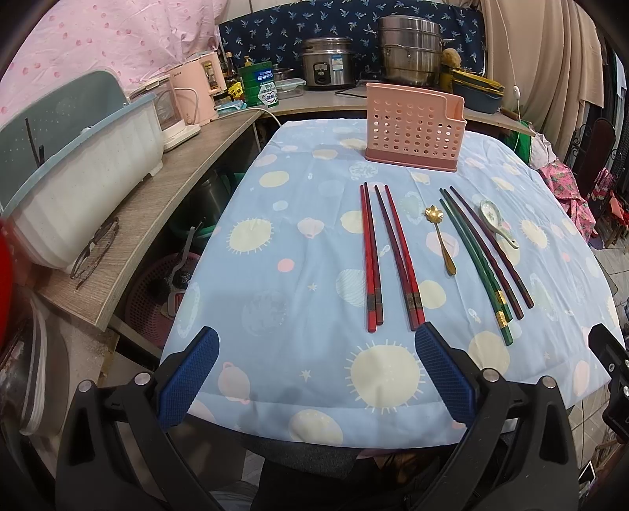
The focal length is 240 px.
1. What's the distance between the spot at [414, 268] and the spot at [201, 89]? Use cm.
79.6 cm
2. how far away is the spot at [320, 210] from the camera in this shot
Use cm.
33.8 cm
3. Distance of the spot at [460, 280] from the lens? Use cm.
24.0 cm
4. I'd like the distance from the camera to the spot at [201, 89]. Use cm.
57.9 cm
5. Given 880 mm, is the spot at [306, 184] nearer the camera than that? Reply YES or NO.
YES
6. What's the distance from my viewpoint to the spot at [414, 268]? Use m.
0.258 m
